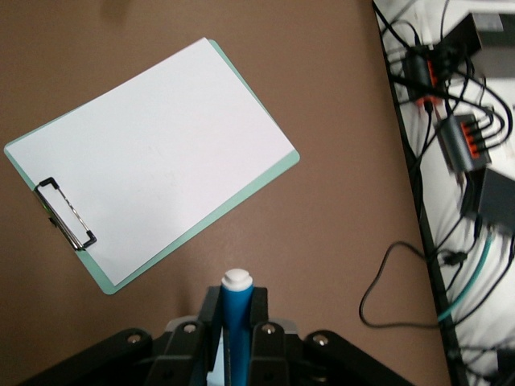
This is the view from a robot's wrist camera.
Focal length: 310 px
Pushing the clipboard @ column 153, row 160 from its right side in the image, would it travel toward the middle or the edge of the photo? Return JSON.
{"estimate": "the edge"}
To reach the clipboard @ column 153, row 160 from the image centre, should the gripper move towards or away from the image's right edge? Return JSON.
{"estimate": "away from"}
